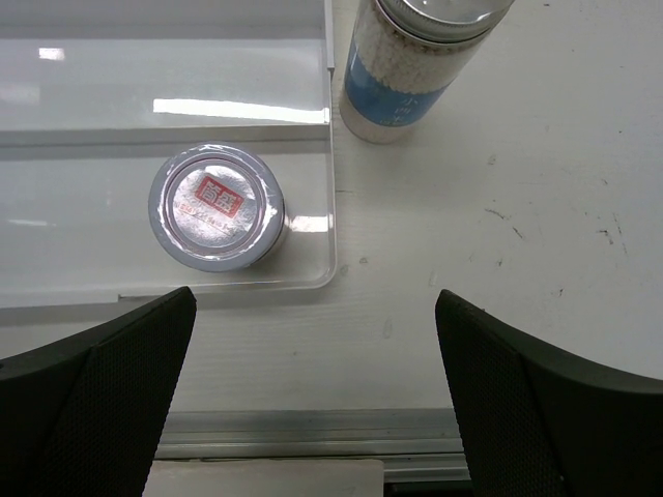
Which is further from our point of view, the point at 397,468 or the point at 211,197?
the point at 397,468

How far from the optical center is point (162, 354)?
12.3 centimetres

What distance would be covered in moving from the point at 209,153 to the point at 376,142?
0.14 meters

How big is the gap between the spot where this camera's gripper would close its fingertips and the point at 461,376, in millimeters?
57

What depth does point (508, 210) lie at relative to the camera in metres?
0.30

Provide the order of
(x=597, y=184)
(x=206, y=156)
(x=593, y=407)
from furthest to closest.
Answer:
(x=597, y=184) → (x=206, y=156) → (x=593, y=407)

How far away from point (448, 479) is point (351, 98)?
27.0cm

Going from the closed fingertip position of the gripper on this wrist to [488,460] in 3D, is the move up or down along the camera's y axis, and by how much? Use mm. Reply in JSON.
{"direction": "down", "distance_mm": 35}

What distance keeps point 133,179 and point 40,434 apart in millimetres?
234

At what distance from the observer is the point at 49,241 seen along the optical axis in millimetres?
272

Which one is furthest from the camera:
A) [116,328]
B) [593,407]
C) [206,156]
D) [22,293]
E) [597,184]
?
[597,184]

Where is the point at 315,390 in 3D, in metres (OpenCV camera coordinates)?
(-0.012, 0.096, 0.287)

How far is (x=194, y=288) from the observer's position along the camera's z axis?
278mm

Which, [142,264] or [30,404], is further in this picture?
[142,264]

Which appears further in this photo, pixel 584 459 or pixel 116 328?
pixel 116 328

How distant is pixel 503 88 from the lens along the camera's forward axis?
296mm

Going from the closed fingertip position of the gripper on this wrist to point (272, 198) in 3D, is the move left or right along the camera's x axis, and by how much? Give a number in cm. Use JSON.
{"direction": "left", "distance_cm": 2.1}

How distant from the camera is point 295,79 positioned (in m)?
0.28

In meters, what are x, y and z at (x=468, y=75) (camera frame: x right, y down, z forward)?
(0.100, -0.131, 0.295)

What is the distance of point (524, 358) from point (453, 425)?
240 millimetres

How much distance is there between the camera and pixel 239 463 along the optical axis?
0.910ft

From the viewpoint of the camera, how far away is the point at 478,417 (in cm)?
10.8

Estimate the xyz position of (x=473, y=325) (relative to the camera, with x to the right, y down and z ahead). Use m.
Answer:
(0.039, 0.019, 0.111)

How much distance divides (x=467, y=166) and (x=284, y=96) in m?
0.14

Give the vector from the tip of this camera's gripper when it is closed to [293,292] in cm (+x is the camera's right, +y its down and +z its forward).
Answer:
(-2.0, 1.0, 13.6)

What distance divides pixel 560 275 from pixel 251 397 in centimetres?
24.2

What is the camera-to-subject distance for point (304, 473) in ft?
0.92
